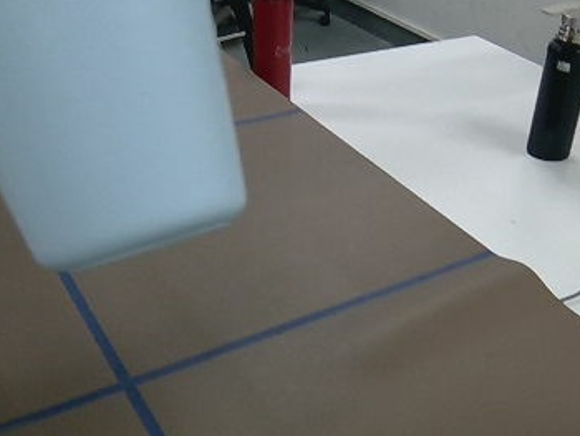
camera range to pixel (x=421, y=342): 67.5 cm.
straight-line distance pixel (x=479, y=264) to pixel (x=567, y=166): 50.4 cm.
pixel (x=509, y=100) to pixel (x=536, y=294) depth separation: 68.2 cm.
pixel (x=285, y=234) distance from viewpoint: 82.0 cm.
